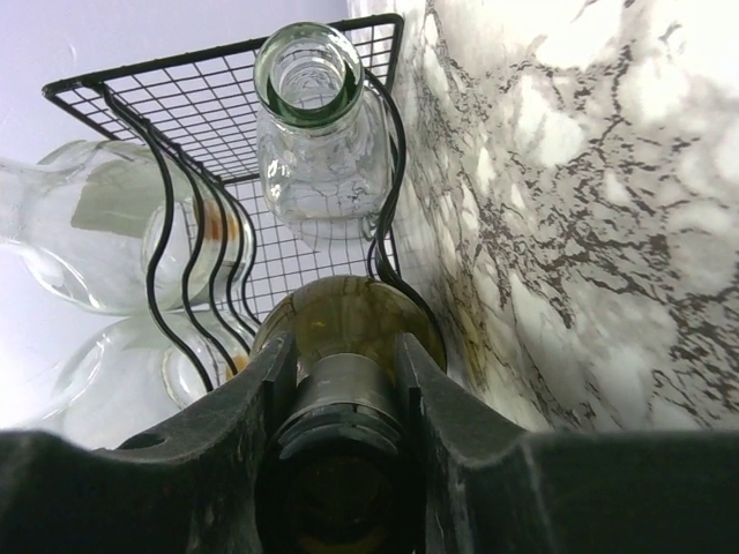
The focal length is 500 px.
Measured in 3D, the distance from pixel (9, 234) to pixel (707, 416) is 0.205 m.
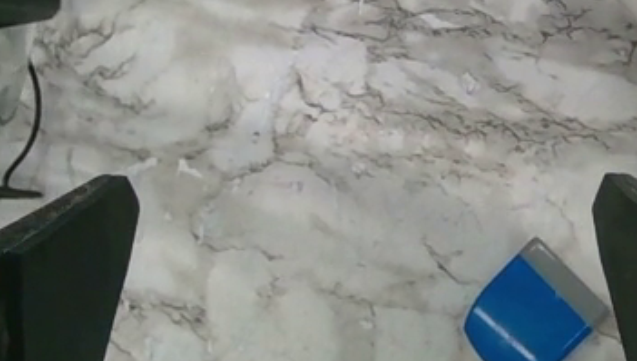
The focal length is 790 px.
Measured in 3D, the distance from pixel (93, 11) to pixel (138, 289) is 0.171 m.
